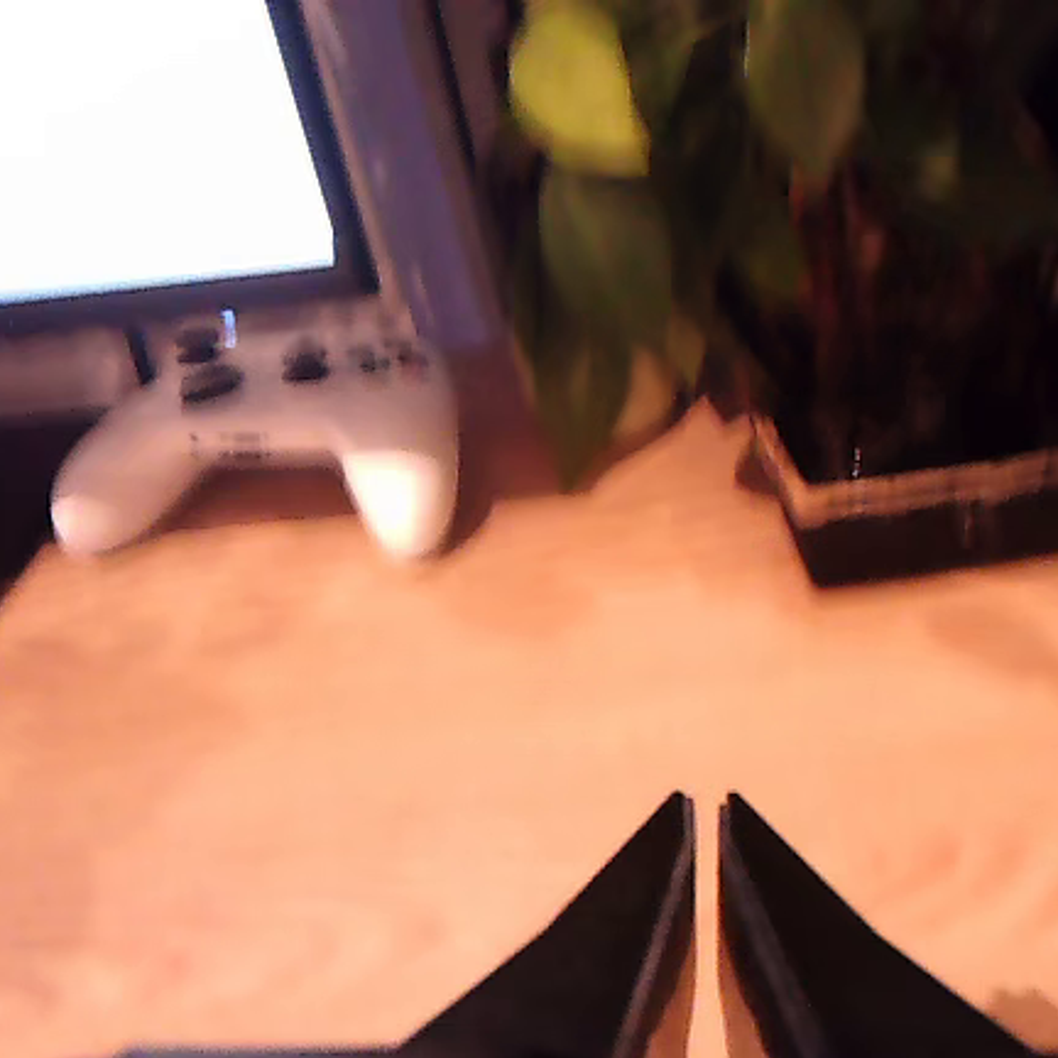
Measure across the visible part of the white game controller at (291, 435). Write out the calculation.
Actual size ~ 14.7 cm
Endpoints: (90, 432), (457, 438)
Size in pixels = sqrt((457 - 90)**2 + (438 - 432)**2) = 367 px
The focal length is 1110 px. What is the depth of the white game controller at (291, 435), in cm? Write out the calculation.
Distance = focal length * actual size / size in pixels = 1110 * 14.7 / 367 = 44.5 cm
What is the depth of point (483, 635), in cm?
37.1
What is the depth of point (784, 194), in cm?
34.7
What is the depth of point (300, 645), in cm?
37.9
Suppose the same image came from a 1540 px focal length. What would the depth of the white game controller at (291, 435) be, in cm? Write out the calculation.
Distance = focal length * actual size / size in pixels = 1540 * 14.7 / 367 = 61.7 cm
